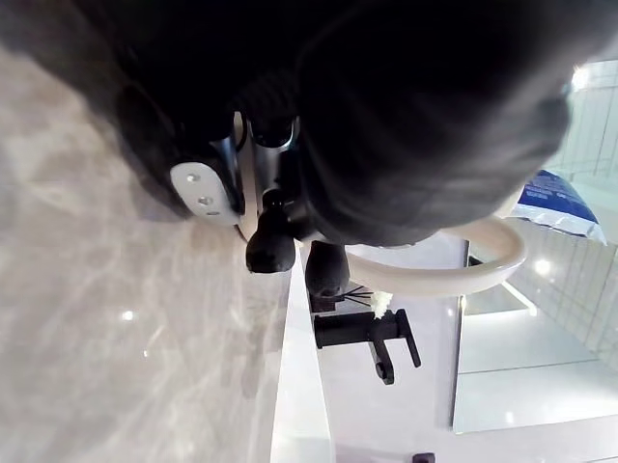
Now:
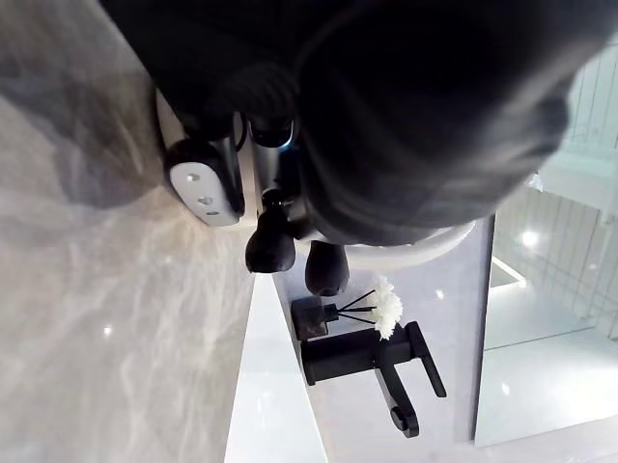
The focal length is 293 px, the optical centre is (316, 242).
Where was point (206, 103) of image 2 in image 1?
on the gripper
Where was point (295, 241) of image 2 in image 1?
on the gripper
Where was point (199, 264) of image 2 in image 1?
hidden
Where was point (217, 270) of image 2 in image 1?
hidden
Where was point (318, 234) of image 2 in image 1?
on the gripper
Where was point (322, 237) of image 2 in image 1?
on the gripper
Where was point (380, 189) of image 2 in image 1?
on the gripper
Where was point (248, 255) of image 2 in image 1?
on the gripper
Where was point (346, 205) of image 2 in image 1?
on the gripper
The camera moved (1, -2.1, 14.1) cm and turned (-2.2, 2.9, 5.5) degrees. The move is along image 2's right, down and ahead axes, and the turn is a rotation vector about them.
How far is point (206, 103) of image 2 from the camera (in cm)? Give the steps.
In image 1: it moves with the camera, so can't triangulate
Depth by eye ≈ 7.3 cm
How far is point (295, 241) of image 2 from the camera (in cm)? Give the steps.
In image 1: it moves with the camera, so can't triangulate
Depth by eye ≈ 13.2 cm
